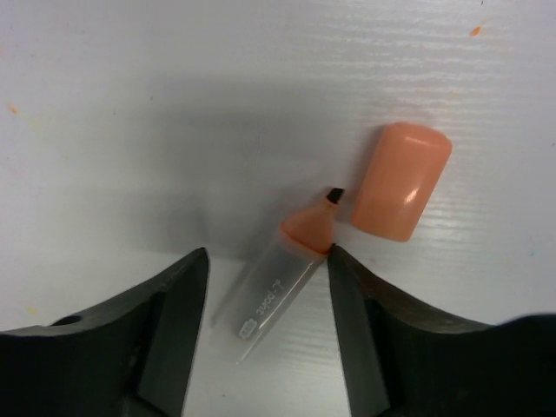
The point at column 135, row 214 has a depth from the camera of 6.1 inches.
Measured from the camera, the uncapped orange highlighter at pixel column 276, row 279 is 5.8 inches away.
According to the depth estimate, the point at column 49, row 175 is 5.9 inches from the camera.
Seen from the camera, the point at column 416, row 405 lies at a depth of 2.4 inches.
